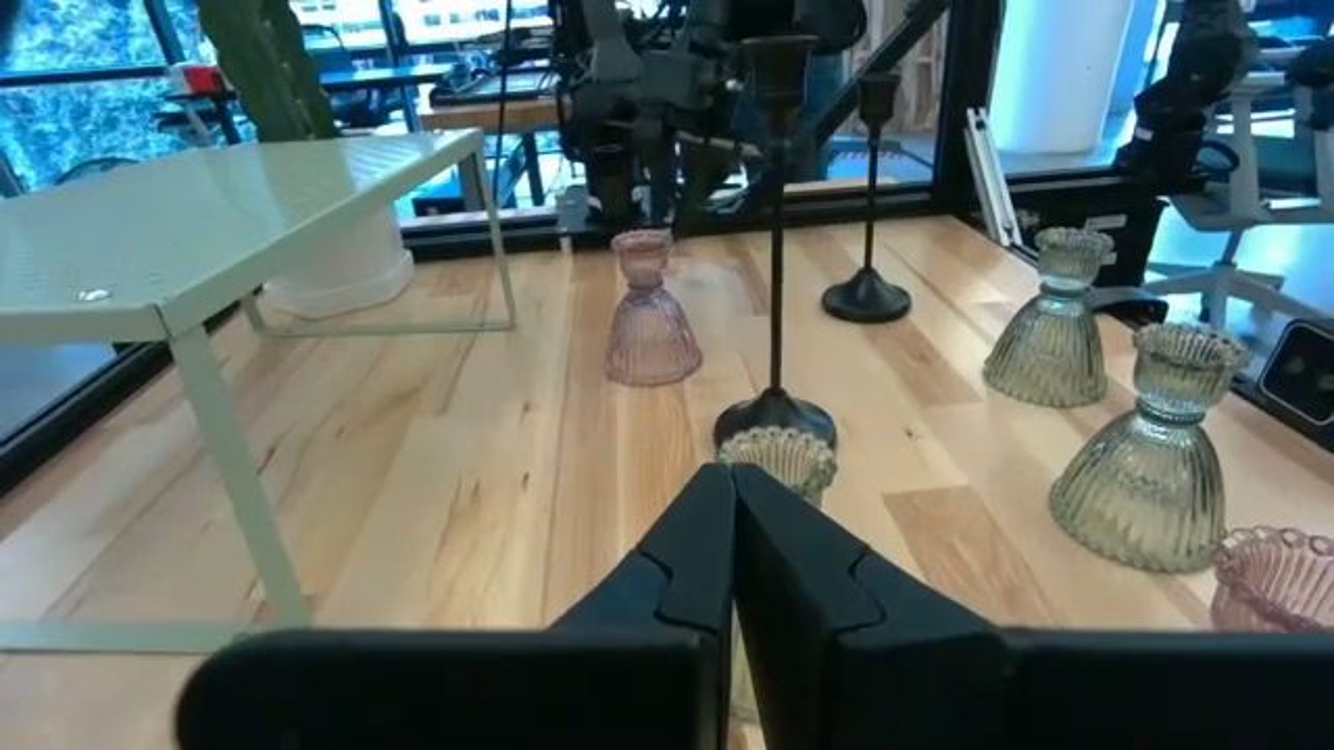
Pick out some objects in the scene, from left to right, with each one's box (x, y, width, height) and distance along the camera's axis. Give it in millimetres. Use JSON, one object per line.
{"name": "green cactus", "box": [200, 0, 140, 142], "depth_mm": 517}
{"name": "white plant pot", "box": [265, 208, 148, 111], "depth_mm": 621}
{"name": "pink glass vase", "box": [604, 229, 98, 156], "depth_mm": 457}
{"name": "black candlestick holder", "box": [821, 73, 90, 250], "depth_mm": 532}
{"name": "white cylinder", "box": [990, 0, 144, 154], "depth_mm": 3416}
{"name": "pink glass vase", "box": [1211, 527, 123, 106], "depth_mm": 177}

